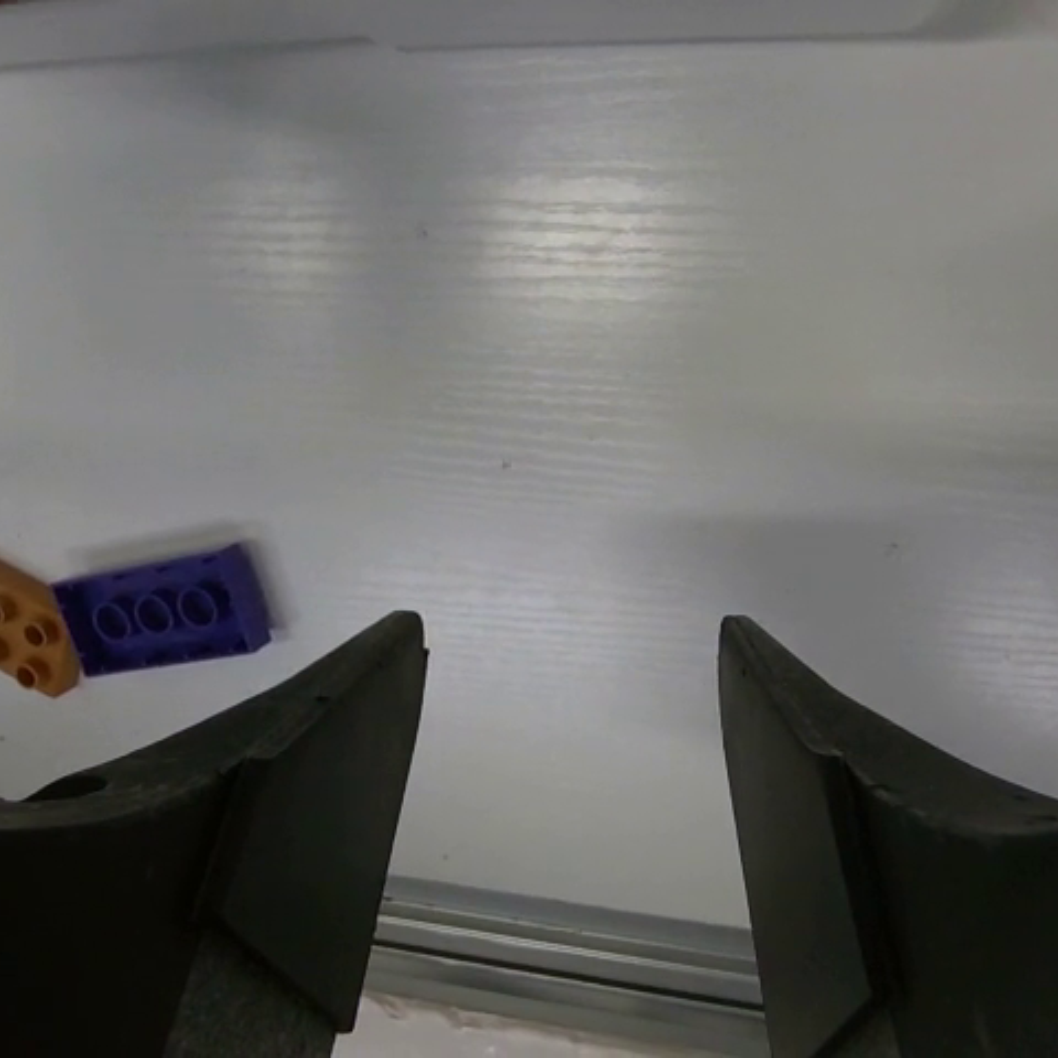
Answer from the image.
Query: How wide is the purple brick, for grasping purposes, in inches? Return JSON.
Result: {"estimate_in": 1.2}
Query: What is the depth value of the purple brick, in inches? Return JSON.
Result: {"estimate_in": 10.0}
